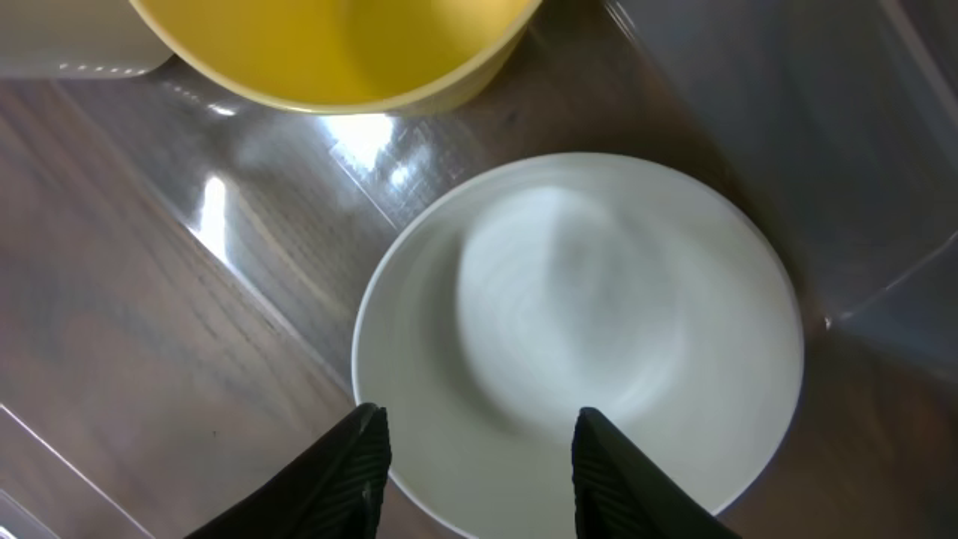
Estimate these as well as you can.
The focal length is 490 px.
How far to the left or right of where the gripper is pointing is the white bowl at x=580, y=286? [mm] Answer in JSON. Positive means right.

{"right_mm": 38}

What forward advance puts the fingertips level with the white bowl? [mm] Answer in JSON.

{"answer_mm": 86}

